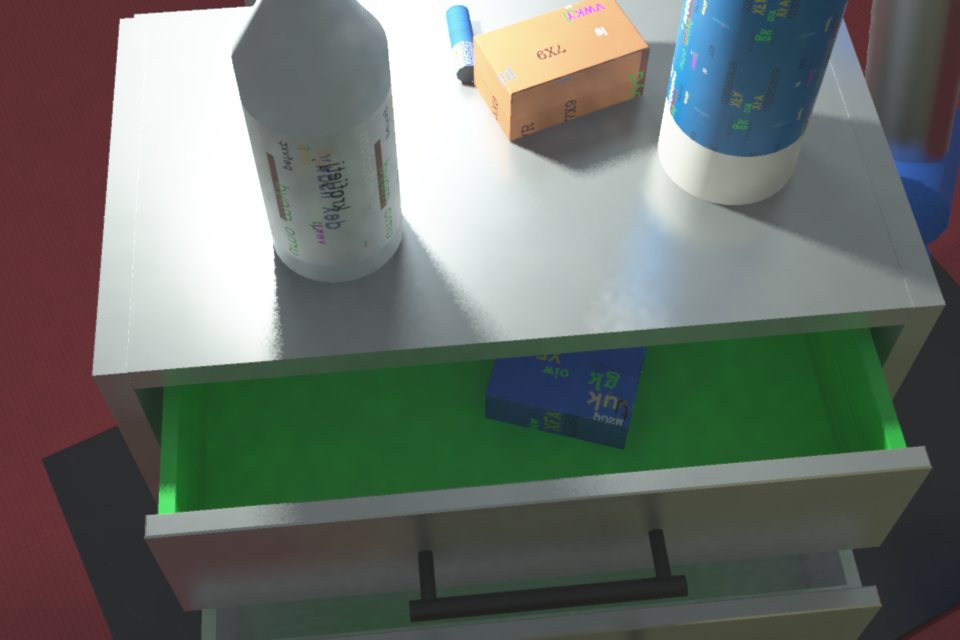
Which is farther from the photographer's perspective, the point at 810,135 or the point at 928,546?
the point at 928,546

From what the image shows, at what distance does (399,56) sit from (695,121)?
0.633ft

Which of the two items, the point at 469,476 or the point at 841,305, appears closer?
the point at 841,305

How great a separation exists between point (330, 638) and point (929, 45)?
0.63m

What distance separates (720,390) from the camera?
75.8 centimetres

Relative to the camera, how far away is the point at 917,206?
1.09m

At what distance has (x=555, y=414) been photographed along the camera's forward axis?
72.1 centimetres

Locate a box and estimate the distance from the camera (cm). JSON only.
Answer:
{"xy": [559, 66], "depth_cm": 68.9}

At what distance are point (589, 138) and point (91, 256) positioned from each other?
1.67m

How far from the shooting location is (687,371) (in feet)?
2.51

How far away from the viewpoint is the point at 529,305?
651mm

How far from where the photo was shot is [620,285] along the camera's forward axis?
658mm

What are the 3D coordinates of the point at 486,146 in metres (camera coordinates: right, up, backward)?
(0.004, 0.097, -0.709)

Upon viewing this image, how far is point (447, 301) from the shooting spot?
25.68 inches

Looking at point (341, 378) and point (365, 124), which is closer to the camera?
point (365, 124)

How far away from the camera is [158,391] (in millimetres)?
704

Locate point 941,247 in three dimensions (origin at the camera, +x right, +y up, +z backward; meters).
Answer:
(0.808, 0.127, -2.226)

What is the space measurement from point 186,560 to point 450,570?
5.41 inches
